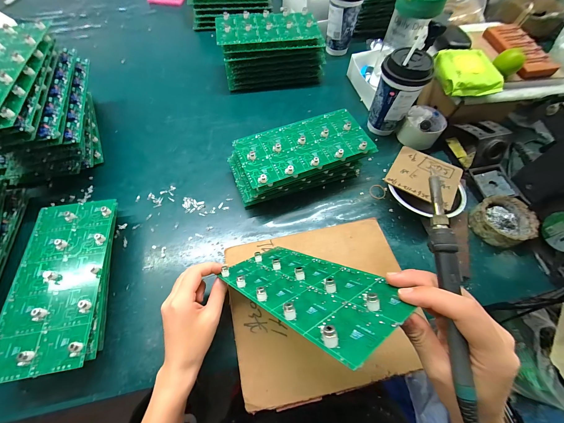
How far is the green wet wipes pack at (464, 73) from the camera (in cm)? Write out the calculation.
Opposite edges: (434, 76), (503, 76)
Actual span ~ 12.8 cm
Span in the image = 503 - 434 = 69 px
Focal length ~ 240 px
Distance from the camera = focal length * actual span / span in the image = 240 * 12.8 / 69 = 44.5 cm
